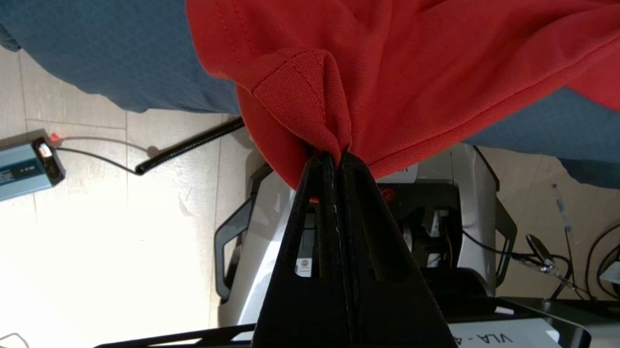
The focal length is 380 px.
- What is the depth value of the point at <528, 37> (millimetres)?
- 175 mm
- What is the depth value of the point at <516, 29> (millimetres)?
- 178 mm
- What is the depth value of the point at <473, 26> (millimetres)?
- 173 mm
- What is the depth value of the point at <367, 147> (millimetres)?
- 159 mm
